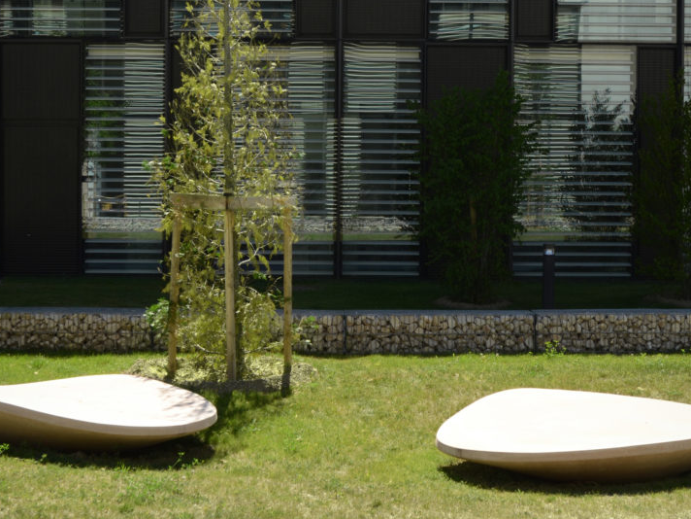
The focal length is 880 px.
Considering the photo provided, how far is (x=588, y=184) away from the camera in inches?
556

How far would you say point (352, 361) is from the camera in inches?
368

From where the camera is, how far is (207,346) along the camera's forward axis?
8.68 metres

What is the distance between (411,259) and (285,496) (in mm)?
8915

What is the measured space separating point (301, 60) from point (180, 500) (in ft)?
32.8

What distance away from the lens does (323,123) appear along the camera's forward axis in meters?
14.1

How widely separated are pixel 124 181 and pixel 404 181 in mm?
4471

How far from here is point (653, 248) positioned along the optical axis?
1398 cm

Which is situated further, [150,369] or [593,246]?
[593,246]

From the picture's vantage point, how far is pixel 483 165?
1156cm

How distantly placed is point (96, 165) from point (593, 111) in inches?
317

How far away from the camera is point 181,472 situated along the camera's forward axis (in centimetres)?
590

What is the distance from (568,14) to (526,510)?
35.4 feet

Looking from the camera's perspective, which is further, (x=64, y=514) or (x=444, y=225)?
(x=444, y=225)

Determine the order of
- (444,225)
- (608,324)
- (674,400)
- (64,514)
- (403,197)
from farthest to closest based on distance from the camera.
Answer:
(403,197), (444,225), (608,324), (674,400), (64,514)

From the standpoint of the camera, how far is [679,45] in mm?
14209

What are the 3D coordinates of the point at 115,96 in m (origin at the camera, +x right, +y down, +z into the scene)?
(-3.70, -2.61, 14.04)

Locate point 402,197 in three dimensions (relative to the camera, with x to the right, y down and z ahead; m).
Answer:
(0.91, -0.99, 14.01)

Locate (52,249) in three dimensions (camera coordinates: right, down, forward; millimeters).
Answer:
(-4664, -164, 13977)

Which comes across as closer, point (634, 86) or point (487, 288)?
point (487, 288)

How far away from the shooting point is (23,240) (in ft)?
45.9

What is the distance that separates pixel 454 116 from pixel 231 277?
4861mm

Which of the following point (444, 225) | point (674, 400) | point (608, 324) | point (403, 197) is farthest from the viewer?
point (403, 197)
